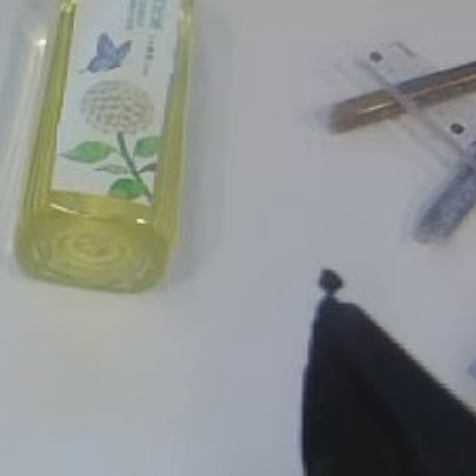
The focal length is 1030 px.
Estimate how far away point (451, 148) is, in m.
0.475
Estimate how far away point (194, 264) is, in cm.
43.0
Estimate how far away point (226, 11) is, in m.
0.509
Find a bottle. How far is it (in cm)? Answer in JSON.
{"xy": [106, 171], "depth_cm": 37.8}
